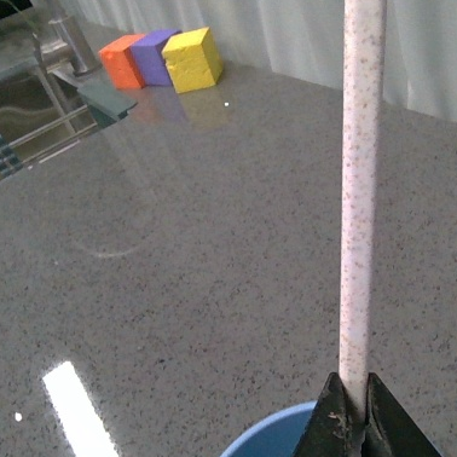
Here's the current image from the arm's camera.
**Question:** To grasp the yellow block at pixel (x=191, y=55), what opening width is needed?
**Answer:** 7.4 cm

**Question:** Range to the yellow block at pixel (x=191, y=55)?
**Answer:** 67.8 cm

